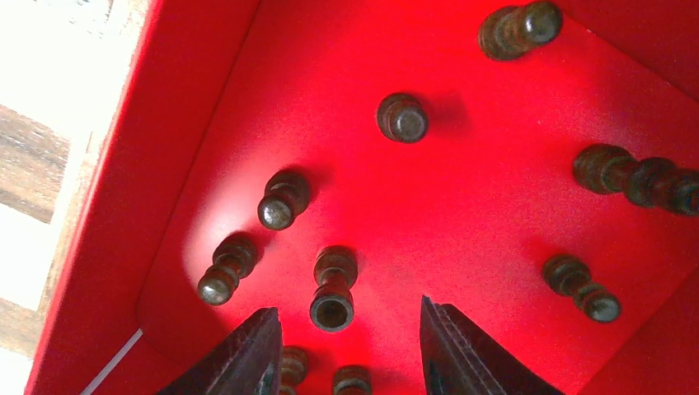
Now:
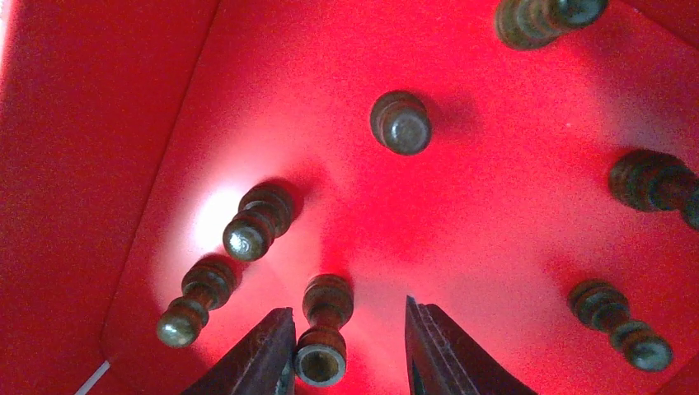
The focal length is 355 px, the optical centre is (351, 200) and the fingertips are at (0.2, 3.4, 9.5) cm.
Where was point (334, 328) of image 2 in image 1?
[343, 286]
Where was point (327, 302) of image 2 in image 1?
[336, 266]
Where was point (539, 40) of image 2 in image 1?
[512, 54]
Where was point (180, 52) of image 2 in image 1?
[224, 57]
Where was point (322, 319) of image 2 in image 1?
[332, 279]
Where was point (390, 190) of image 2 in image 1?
[392, 174]
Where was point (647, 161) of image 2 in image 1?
[601, 152]
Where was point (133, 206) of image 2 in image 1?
[174, 188]
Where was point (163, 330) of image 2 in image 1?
[204, 290]
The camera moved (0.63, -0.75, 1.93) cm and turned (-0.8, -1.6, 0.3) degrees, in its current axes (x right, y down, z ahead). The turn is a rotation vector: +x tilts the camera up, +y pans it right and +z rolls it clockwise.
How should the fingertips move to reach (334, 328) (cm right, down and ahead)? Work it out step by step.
In image 1: (343, 286)
Lens distortion: small
With the camera's turn undone = (343, 286) rotated by (0.8, 1.6, -0.3) degrees = (353, 281)
Shift in y = 281 - 328 = -47 px
Pixels from centre = 281 - 200 = 81 px
Depth = (focal length · move down - pixels from centre · move ahead) / shift = (355 · (-0.75) - 81 · 1.93) / (-47) = (-266.25 - 156.33) / (-47) = -422.58 / (-47) = 9.0 cm
Right of the camera = (x - centre x) · depth / focal length = (334 - 351) · 9.0 / 355 = -0.4 cm
Down from the camera = (y - centre y) · depth / focal length = (328 - 200) · 9.0 / 355 = 3.2 cm
Offset = (right, down, depth) - fingertips = (-0.4, 3.2, 9.0) - (0.2, 3.4, 9.5) = (-0.6, -0.2, -0.5) cm
Would closing now pinch that exact spot? yes
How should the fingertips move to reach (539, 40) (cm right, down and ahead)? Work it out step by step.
In image 1: (512, 54)
Lens distortion: small
With the camera's turn undone = (512, 54) rotated by (0.8, 1.6, -0.3) degrees = (524, 45)
Shift in x = 524 - 539 = -15 px
Pixels from centre = 524 - 351 = 173 px
Depth = (focal length · move right - pixels from centre · move ahead) / shift = (355 · 0.63 - 173 · 1.93) / (-15) = (223.65 - 333.89) / (-15) = -110.24 / (-15) = 7.3 cm
Right of the camera = (x - centre x) · depth / focal length = (539 - 351) · 7.3 / 355 = 3.9 cm
Down from the camera = (y - centre y) · depth / focal length = (40 - 200) · 7.3 / 355 = -3.3 cm
Offset = (right, down, depth) - fingertips = (3.9, -3.3, 7.3) - (0.2, 3.4, 9.5) = (3.7, -6.7, -2.2) cm
Would closing now pinch that exact spot? no
